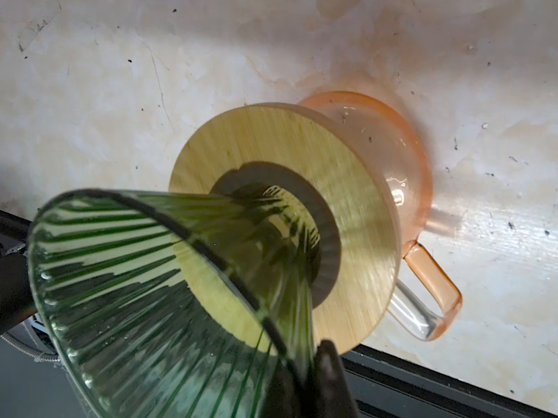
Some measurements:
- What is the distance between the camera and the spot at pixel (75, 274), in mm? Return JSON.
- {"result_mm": 126}
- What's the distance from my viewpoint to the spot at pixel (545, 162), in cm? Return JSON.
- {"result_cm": 18}
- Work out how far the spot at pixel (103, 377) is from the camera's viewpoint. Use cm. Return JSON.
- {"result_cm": 14}
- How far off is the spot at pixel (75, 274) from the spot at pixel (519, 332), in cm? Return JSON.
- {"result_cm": 23}
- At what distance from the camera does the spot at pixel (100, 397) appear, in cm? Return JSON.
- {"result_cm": 13}
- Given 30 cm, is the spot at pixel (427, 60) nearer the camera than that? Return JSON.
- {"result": true}
